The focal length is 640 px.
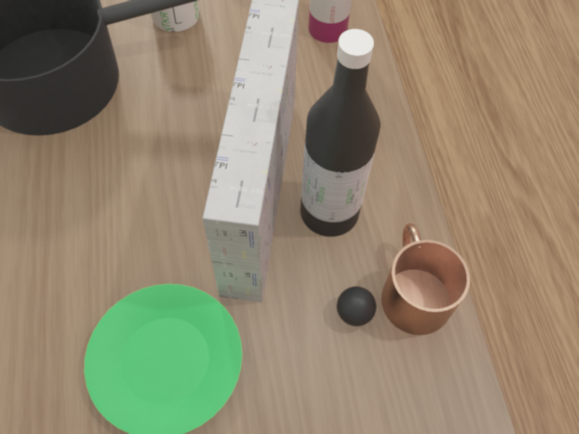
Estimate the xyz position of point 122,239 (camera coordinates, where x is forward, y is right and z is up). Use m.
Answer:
(0.790, -0.207, -0.028)

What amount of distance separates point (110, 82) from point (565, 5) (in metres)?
1.517

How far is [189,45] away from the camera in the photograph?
0.944m

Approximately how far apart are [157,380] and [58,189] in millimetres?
289

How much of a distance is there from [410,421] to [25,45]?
74.0cm

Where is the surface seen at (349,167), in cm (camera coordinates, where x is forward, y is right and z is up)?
(65.8, 6.2, 5.1)

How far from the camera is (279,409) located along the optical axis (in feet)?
2.285

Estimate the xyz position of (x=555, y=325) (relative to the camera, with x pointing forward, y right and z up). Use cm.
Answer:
(140.3, 58.5, -24.0)

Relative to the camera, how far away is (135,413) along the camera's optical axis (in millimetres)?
681

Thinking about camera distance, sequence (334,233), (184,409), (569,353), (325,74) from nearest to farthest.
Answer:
(184,409) < (334,233) < (325,74) < (569,353)

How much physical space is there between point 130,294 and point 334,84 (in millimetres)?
343

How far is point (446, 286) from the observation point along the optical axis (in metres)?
0.758

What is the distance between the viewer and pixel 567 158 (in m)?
1.614

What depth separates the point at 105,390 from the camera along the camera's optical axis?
690mm

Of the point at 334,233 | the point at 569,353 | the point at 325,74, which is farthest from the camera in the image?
the point at 569,353

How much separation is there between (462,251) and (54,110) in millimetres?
993

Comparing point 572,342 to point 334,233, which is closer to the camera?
point 334,233

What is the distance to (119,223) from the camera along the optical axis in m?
0.801

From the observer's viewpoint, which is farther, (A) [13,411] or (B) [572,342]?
(B) [572,342]

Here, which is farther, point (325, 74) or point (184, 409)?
point (325, 74)

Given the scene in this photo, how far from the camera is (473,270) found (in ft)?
4.795

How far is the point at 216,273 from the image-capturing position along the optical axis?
0.695 meters

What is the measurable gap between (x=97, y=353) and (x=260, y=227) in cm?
25.7
